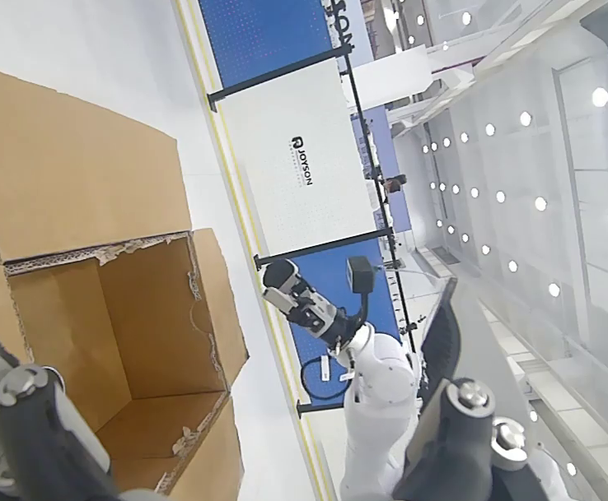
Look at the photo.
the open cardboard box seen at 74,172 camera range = 28.4 centimeters
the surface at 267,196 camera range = 322.3 centimeters
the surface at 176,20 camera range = 281.0 centimeters
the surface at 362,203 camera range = 312.8 centimeters
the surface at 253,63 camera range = 301.5 centimeters
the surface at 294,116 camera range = 305.5 centimeters
